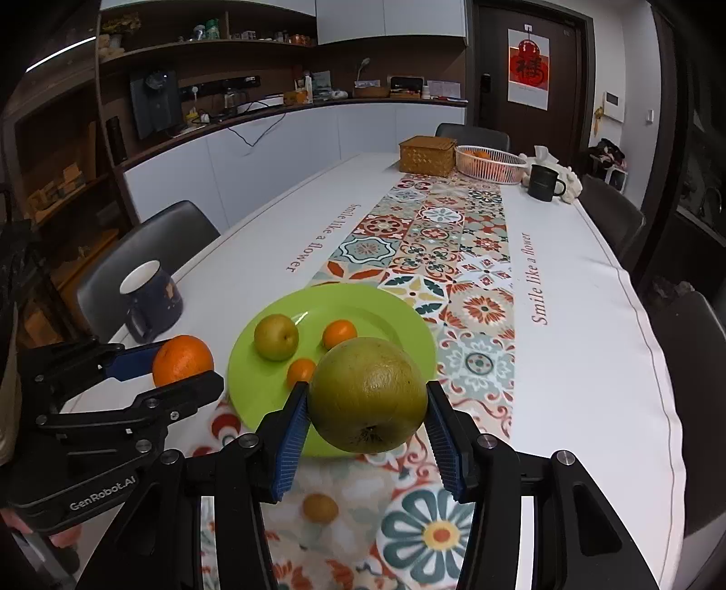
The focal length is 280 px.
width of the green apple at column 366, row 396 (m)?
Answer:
Roughly 0.047m
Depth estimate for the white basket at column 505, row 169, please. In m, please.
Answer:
Roughly 0.707m
